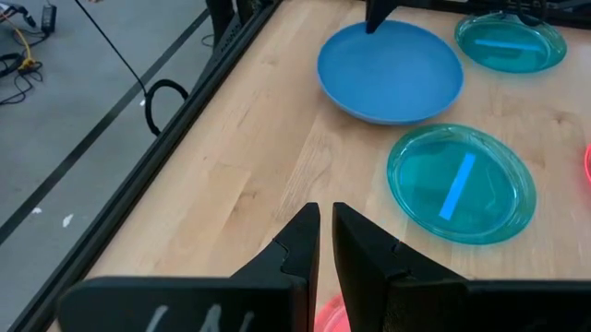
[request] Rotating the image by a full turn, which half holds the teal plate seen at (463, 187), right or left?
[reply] right
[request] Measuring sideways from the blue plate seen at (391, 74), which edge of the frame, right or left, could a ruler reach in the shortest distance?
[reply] right
